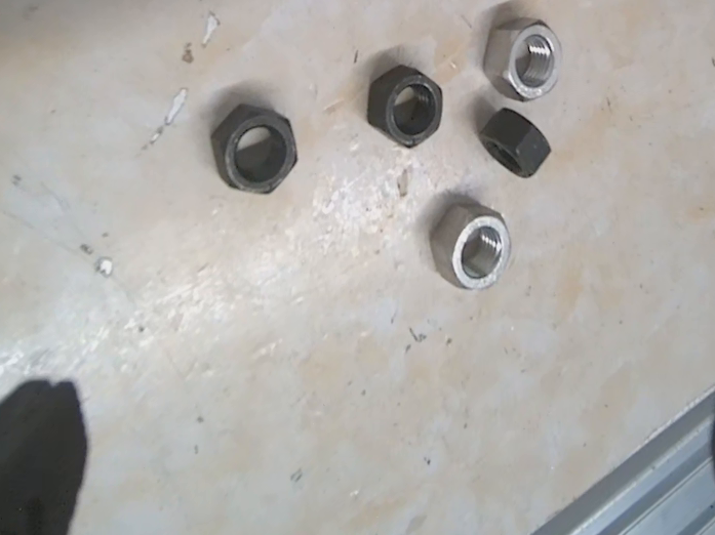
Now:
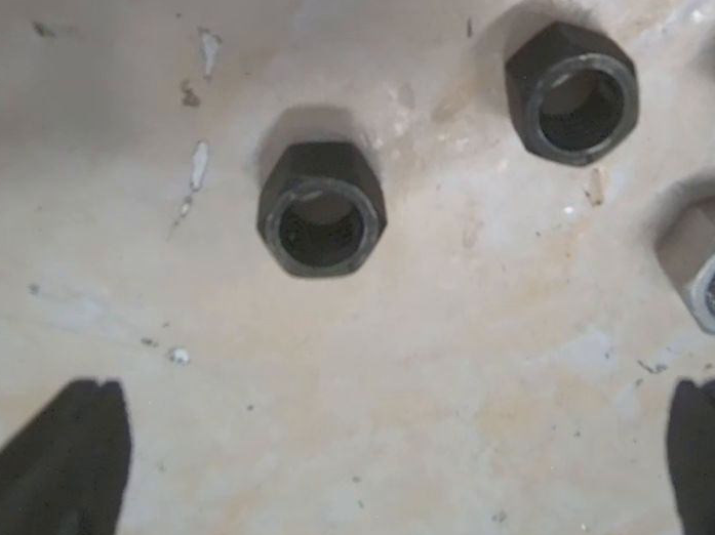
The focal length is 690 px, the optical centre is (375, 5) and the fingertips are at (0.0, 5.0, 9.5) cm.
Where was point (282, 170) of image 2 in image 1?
[234, 116]
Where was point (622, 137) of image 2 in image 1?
[430, 134]
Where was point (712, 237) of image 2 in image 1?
[467, 216]
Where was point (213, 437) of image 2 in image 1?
[103, 358]
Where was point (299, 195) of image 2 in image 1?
[251, 124]
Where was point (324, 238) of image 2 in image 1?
[259, 157]
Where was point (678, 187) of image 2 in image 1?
[446, 193]
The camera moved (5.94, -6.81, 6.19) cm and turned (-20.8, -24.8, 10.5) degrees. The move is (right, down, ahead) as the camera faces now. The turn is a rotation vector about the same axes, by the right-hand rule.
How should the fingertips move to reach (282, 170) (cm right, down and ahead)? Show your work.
Same point in image 1: (234, 116)
Lens distortion: small
Without the rotation = (234, 116) rotated by (20.8, 24.8, -10.5) degrees = (539, -144)
Parallax in y = -144 − 170 = -314 px
Pixels from centre = -144 − 5 = -149 px
Depth = (focal length × move down − pixels from centre × move ahead) ÷ parallax = (690 × (-6.81) − (-149) × 6.19) ÷ (-314) = (-4698.9 − (-922.31)) ÷ (-314) = -3776.59 ÷ (-314) = 12.0 cm
Right of the camera ≈ -1.6 cm
Down from the camera ≈ 2.7 cm
Offset = (right, down, depth) − fingertips = (-1.6, 2.7, 12.0) − (0.0, 5.0, 9.5) = (-1.6, -2.3, 2.5) cm
Is that point where the fingertips would close? no
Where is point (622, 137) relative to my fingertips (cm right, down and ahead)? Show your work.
Same point in image 1: (430, 134)
Lens distortion: small
Without the rotation = (430, 134) rotated by (20.8, 24.8, -10.5) degrees = (768, -167)
Parallax in y = -167 − 137 = -304 px
Pixels from centre = -167 − 5 = -172 px
Depth = (focal length × move down − pixels from centre × move ahead) ÷ parallax = (690 × (-6.81) − (-172) × 6.19) ÷ (-304) = (-4698.9 − (-1064.68)) ÷ (-304) = -3634.22 ÷ (-304) = 12.0 cm
Right of the camera ≈ 4.3 cm
Down from the camera ≈ 2.1 cm
Offset = (right, down, depth) − fingertips = (4.3, 2.1, 12.0) − (0.0, 5.0, 9.5) = (4.3, -2.9, 2.5) cm
Is that point where the fingertips would close? no
